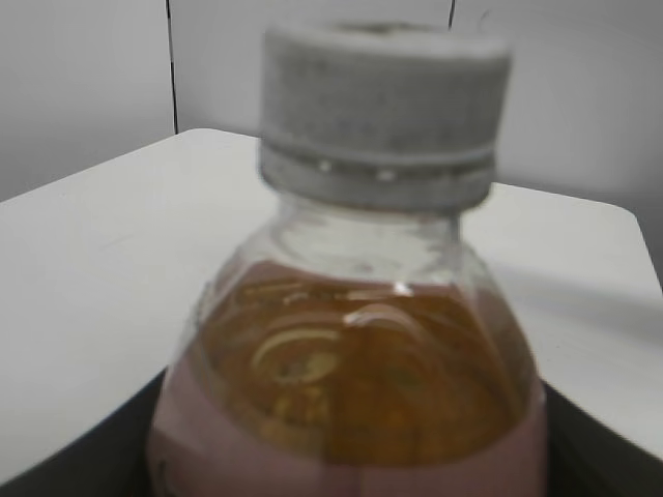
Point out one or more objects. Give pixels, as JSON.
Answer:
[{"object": "cap", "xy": [383, 115]}, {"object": "bottle", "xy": [352, 384]}]

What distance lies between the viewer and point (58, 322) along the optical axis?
0.312 metres

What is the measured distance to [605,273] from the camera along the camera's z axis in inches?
15.84

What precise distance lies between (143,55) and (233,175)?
0.209m

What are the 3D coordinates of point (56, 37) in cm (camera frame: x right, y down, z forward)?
(-27.6, -19.5, 51.7)

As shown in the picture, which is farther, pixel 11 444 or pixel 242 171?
pixel 242 171

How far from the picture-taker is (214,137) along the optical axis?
641mm

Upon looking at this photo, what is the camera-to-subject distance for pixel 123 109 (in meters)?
0.614

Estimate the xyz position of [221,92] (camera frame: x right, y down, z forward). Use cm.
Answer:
(-13.9, -17.6, 64.5)

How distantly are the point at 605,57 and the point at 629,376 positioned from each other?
1.029 feet

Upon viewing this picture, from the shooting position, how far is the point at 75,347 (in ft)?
0.965

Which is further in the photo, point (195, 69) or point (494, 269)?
point (195, 69)

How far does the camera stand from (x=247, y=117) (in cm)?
64.8

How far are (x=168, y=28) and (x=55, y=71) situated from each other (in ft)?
0.523

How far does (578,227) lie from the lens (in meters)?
0.473

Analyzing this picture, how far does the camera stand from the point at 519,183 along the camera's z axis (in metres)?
0.556

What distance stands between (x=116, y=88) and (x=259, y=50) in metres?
0.172

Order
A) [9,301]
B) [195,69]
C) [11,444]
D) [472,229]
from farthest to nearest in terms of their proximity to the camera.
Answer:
[195,69]
[472,229]
[9,301]
[11,444]
